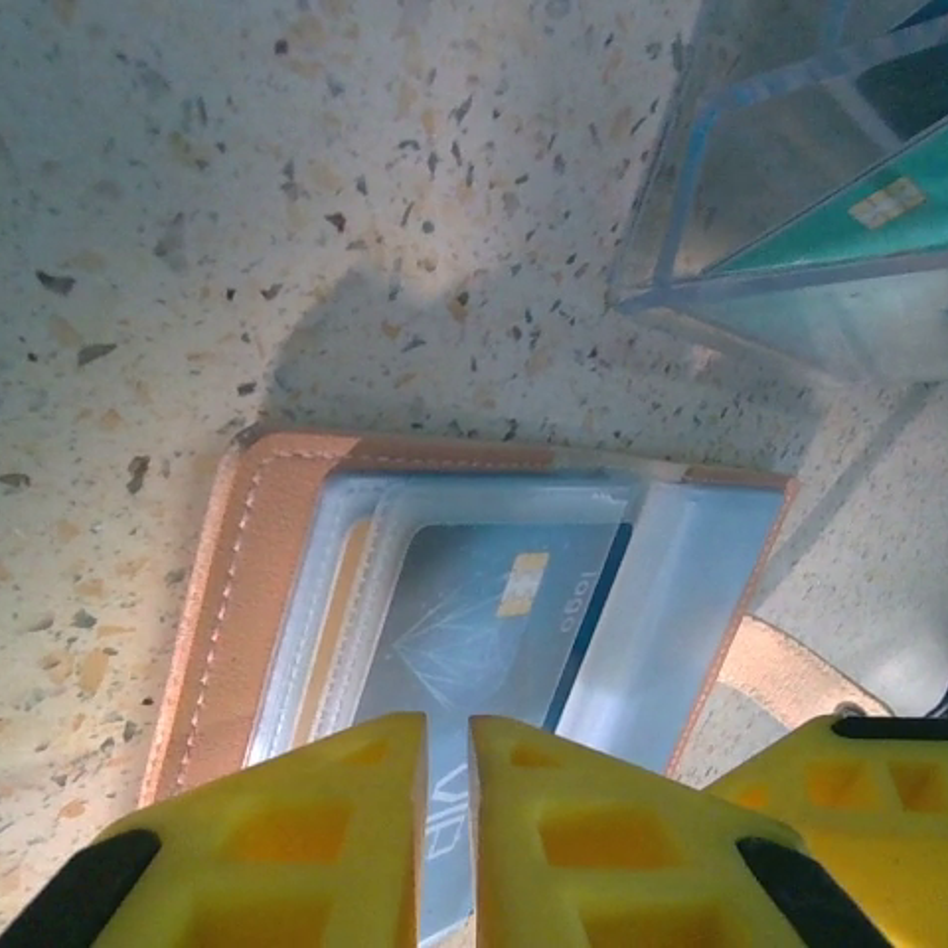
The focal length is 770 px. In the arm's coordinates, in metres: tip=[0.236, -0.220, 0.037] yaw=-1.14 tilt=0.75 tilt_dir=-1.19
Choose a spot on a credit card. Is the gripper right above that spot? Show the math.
Credit card: pixel (486, 615)
Spot straight below the gripper: (367, 684)
Gap right in the image ≈ 0.022 m
Gap up in the image ≈ 0.001 m
Image right, in the arm's axes = (cos(yaw), sin(yaw)) = (cos(-1.14), sin(-1.14)) = (0.418, -0.909)
Image up, in the arm's axes = (-sin(yaw), cos(yaw)) = (0.909, 0.418)
Move = gap right × image right + gap up × image up = 0.022 × (0.418, -0.909) + 0.001 × (0.909, 0.418) = (0.010, -0.020) m
New position = tip + move = (0.236, -0.220) + (0.010, -0.020) = (0.246, -0.240) m
Distance to move = √(0.010² + (-0.020)²) = 0.022 m
Lined up (within 0.02 m)? 0.022 ≥ 0.02, so no
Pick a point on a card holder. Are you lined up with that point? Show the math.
Card holder: pixel (210, 615)
Spot straight below the gripper: (367, 684)
Gap right in the image ≈ -0.016 m
Gap up in the image ≈ 0.017 m
Image right, in the arm's axes = (cos(yaw), sin(yaw)) = (cos(-1.14), sin(-1.14)) = (0.418, -0.909)
Image up, in the arm's axes = (-sin(yaw), cos(yaw)) = (0.909, 0.418)
Move = gap right × image right + gap up × image up = -0.016 × (0.418, -0.909) + 0.017 × (0.909, 0.418) = (0.009, 0.022) m
New position = tip + move = (0.236, -0.220) + (0.009, 0.022) = (0.245, -0.198) m
Distance to move = √(0.009² + 0.022²) = 0.024 m
Lined up (within 0.02 m)? 0.024 ≥ 0.02, so no
